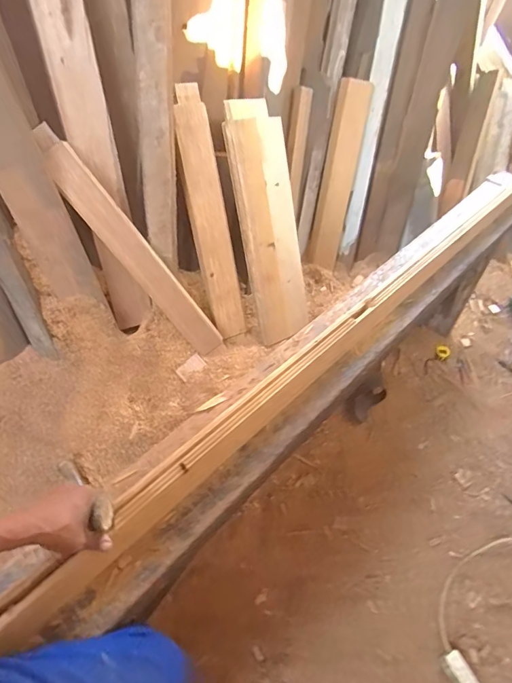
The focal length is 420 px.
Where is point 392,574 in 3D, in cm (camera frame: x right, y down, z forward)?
(40.7, 69.6, 126.9)

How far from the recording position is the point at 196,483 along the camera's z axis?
748mm

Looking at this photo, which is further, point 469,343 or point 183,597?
point 469,343

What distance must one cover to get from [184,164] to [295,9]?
0.602 m

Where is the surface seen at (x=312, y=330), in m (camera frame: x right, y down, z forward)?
(0.135, -0.025, 1.020)

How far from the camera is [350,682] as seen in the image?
1.114m

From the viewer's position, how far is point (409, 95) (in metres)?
1.624

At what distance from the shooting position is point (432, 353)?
1.806 meters

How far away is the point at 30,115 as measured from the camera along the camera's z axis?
0.983 m

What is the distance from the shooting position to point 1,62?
3.108 ft

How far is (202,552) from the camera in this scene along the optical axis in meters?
1.275

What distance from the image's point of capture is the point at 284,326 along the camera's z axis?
1.411m

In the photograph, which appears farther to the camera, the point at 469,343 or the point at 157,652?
the point at 469,343

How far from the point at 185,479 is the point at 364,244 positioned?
1.532 m

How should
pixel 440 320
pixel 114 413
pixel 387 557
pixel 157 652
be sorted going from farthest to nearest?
pixel 440 320, pixel 387 557, pixel 114 413, pixel 157 652

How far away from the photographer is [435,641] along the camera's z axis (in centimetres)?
115.9

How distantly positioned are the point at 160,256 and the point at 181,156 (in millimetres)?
269

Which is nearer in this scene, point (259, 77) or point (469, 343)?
point (259, 77)

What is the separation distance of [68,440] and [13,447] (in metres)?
0.153

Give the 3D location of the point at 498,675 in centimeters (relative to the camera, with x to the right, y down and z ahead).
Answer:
(63.8, 87.9, 111.6)

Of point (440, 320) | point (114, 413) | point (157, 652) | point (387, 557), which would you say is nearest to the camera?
point (157, 652)

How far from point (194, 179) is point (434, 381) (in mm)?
1224

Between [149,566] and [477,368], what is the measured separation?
1.590 meters
